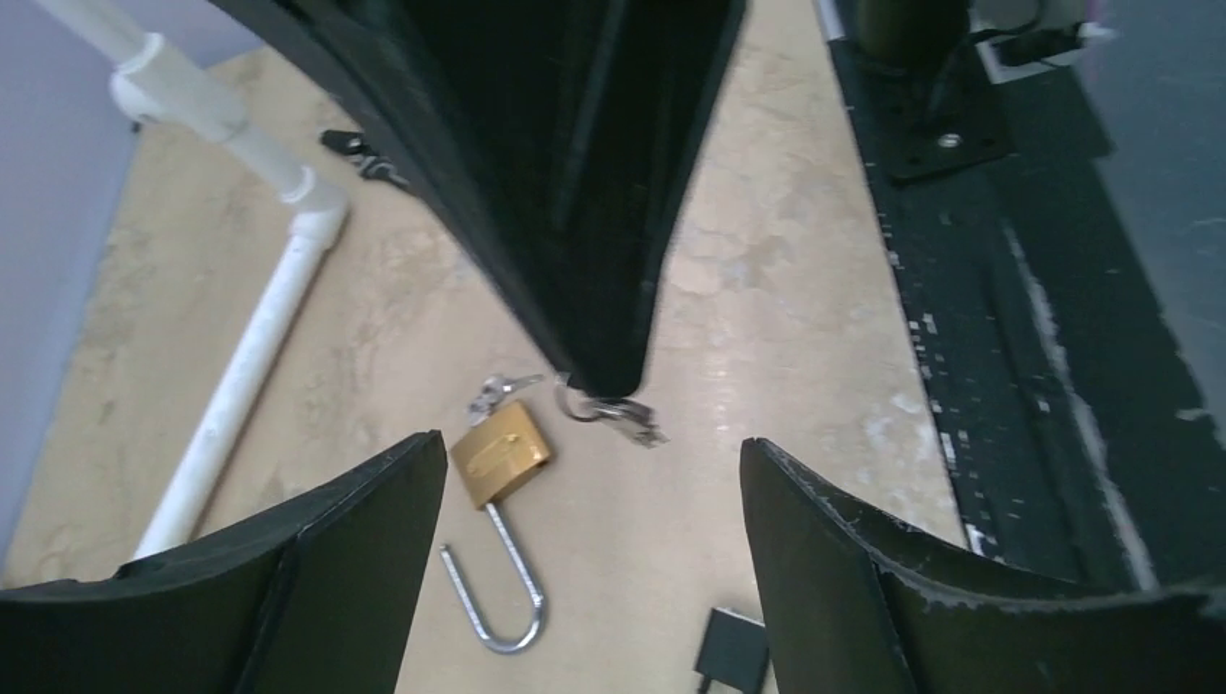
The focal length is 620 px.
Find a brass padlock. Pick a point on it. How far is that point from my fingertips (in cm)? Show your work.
Where the fingertips would meet: pixel (589, 454), depth ≈ 14.8 cm
Brass padlock: pixel (499, 454), depth ≈ 37.6 cm
Forward = object depth - fingertip depth = 37.6 - 14.8 = 22.8 cm
Right of the fingertips ≈ -6.6 cm
Down from the fingertips ≈ 3.8 cm
Straight-line distance = sqrt(forward^2 + right^2 + down^2) = sqrt(22.8^2 + (-6.6)^2 + 3.8^2) = 24.0 cm
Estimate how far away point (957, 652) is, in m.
0.055
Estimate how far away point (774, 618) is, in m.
0.117
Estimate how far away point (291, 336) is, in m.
0.492
